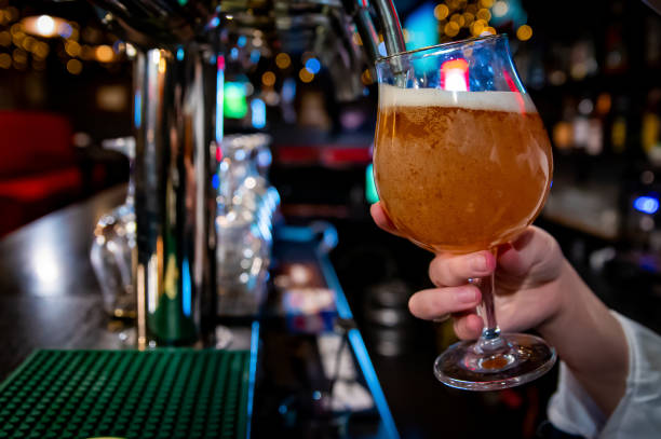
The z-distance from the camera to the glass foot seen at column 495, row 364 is 0.459 metres.
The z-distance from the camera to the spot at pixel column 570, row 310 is 0.574 metres.
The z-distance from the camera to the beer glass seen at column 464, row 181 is 0.430 metres.
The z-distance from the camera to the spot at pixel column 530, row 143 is 0.438 metres.
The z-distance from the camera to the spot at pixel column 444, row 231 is 0.450 metres.
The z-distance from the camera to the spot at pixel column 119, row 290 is 0.656 metres.
